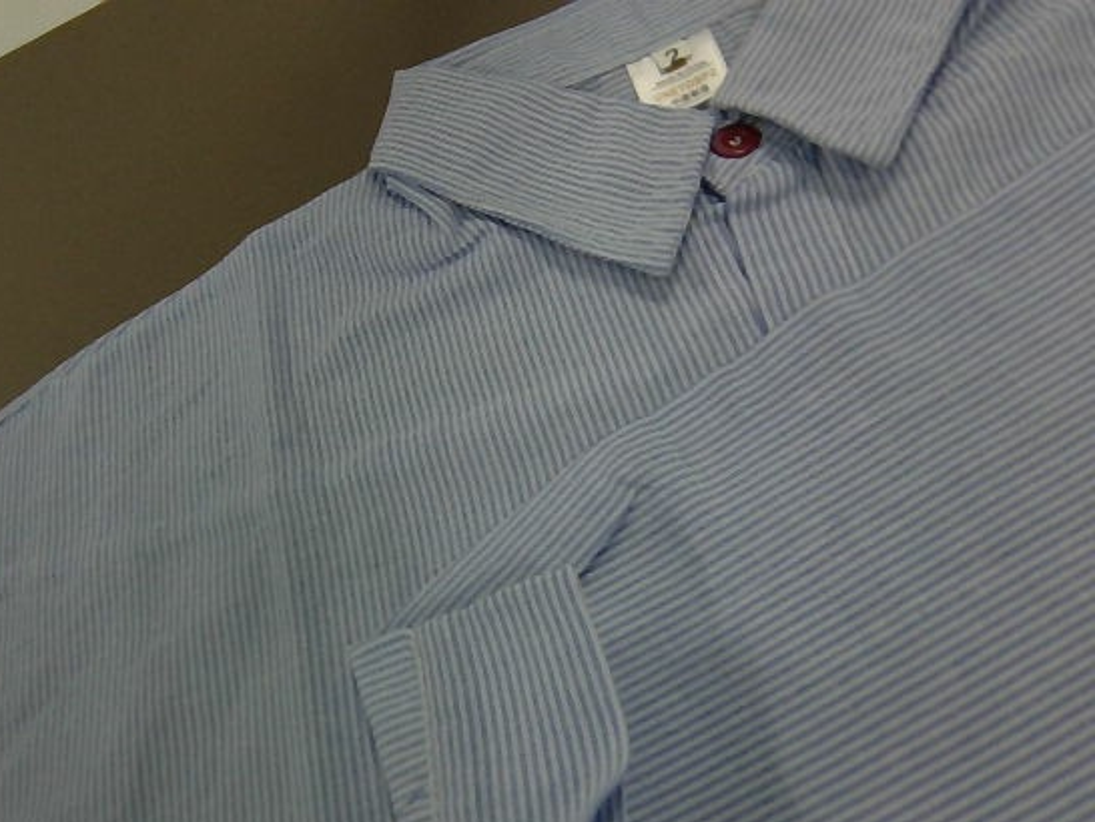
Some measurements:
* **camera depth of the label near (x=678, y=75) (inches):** 10.7
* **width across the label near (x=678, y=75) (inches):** 1.0
